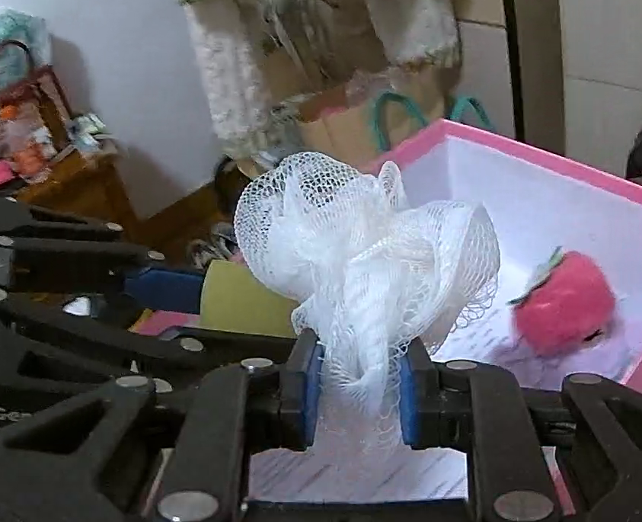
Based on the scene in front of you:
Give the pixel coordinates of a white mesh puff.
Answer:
(362, 241)

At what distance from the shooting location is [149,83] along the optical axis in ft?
4.93

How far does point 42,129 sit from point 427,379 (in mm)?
1240

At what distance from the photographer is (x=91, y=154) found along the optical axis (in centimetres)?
115.3

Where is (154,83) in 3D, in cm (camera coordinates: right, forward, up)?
(-47.9, 150.9, 49.5)

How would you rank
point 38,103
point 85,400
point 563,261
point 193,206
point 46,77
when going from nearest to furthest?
point 85,400 < point 563,261 < point 38,103 < point 46,77 < point 193,206

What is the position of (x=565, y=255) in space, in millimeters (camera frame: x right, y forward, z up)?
(141, 307, 1)

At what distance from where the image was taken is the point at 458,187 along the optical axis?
0.41m

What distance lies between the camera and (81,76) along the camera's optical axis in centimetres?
137.4

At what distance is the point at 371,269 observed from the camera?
130 millimetres

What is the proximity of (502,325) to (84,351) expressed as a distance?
0.965 ft

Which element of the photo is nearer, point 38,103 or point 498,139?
point 498,139

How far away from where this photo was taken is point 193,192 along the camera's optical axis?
5.712ft

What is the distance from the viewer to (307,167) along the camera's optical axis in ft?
0.48

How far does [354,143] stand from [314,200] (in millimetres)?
1047

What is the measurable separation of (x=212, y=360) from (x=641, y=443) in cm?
12.2

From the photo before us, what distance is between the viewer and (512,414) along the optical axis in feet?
0.26
